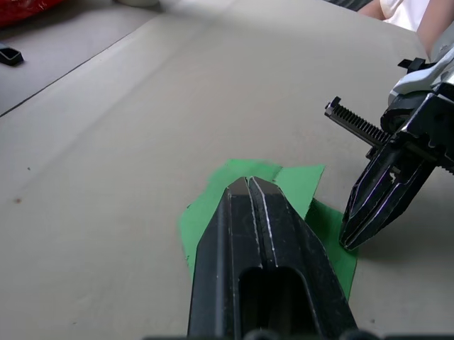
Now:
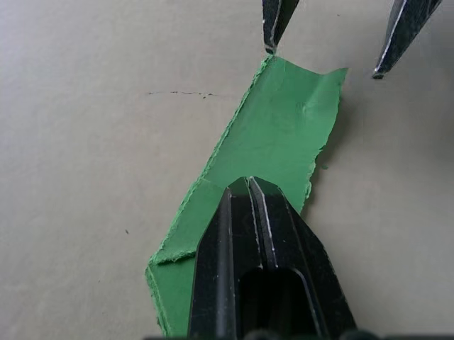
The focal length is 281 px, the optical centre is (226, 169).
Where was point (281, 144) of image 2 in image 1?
hidden
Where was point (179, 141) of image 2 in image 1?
hidden
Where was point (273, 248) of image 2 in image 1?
on the gripper
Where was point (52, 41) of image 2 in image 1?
[187, 175]
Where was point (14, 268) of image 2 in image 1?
out of view
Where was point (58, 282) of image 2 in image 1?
out of view
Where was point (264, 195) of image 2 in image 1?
on the gripper
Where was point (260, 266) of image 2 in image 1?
on the gripper
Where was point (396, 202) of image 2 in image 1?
out of view
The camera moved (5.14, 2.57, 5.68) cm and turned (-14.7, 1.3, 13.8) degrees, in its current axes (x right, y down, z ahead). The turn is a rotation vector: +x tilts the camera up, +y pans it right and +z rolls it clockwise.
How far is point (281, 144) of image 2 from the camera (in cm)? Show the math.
Match in image 1: hidden, so can't triangulate
Estimated depth ~ 11.7 cm
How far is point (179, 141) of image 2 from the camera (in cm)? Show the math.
Match in image 1: hidden, so can't triangulate
Estimated depth ~ 11.5 cm
